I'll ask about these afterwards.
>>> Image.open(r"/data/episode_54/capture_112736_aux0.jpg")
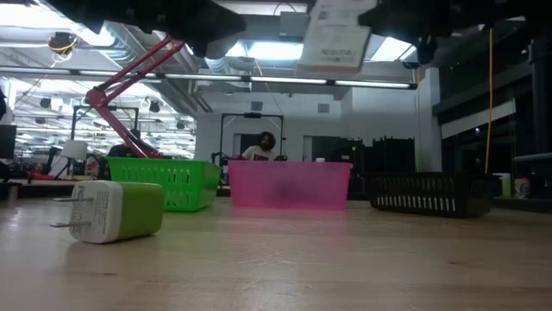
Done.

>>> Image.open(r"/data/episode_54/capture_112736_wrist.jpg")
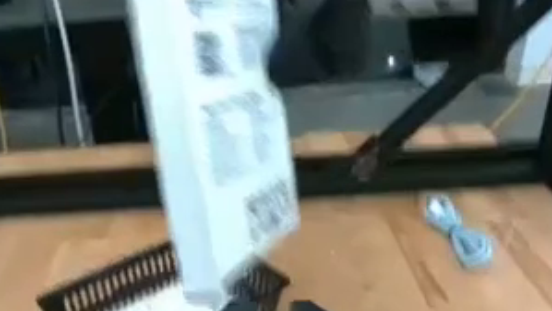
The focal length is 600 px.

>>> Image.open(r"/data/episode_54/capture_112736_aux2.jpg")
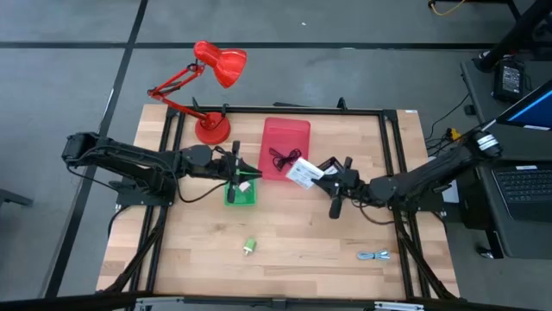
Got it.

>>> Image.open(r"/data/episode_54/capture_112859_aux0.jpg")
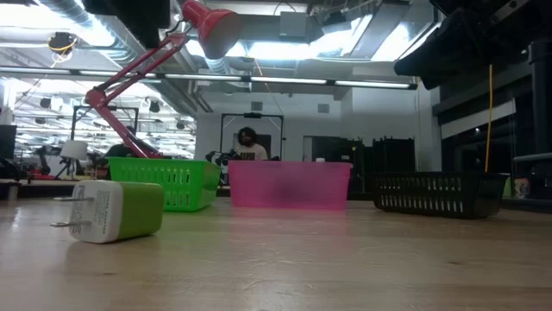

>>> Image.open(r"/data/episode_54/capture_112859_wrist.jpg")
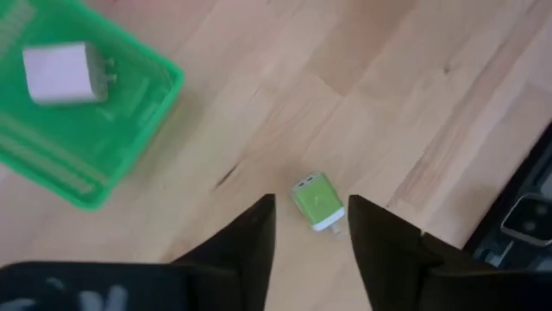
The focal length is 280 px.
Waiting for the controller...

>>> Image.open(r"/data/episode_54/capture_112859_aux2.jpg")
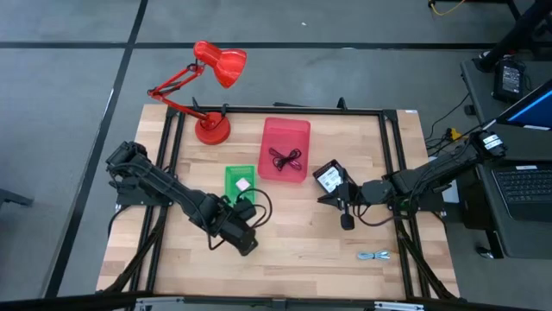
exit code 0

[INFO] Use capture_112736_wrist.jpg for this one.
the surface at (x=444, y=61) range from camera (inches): 12.6
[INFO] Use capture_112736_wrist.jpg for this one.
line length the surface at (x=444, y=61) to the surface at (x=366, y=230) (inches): 11.8
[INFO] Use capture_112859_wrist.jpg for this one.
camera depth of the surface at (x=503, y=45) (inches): 11.2
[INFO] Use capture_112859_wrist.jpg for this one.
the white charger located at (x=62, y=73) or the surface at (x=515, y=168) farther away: surface at (x=515, y=168)
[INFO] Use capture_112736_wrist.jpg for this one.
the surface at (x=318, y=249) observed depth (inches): 22.2
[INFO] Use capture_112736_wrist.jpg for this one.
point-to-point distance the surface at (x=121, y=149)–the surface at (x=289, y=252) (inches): 12.0
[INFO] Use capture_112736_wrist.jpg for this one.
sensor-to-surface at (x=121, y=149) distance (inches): 29.7
